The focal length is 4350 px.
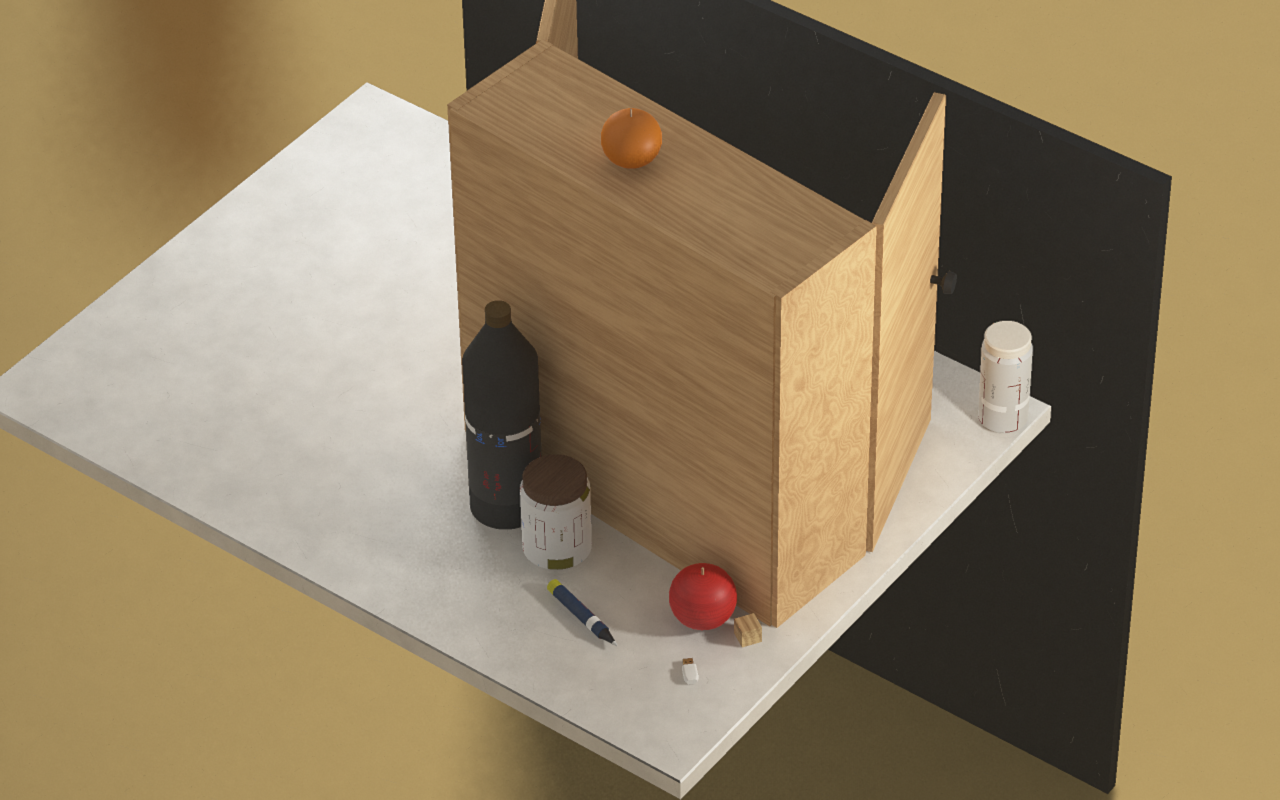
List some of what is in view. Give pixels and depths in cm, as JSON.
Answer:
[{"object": "marker", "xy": [580, 611], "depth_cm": 503.3}, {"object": "jar", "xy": [1005, 377], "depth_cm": 519.8}]

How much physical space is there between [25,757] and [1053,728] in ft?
4.721

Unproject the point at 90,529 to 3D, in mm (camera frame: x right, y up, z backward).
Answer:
(-814, -192, -6442)

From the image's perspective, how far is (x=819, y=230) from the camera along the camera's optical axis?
4.767 m

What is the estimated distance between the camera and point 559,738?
6123 millimetres

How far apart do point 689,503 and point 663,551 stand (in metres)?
0.113

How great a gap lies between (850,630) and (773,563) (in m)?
1.235

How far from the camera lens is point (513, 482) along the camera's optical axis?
16.748 ft

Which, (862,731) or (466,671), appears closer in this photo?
(466,671)

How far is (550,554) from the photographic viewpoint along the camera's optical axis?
5081mm

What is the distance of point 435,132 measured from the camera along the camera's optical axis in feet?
18.705

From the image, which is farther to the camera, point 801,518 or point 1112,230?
point 1112,230

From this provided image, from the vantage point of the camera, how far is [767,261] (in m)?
4.730

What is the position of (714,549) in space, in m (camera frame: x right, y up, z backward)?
(0.086, -0.173, -5.029)

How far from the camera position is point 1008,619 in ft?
19.516

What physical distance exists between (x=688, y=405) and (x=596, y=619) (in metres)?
0.291

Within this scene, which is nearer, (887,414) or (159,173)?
(887,414)

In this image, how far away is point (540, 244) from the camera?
194.74 inches
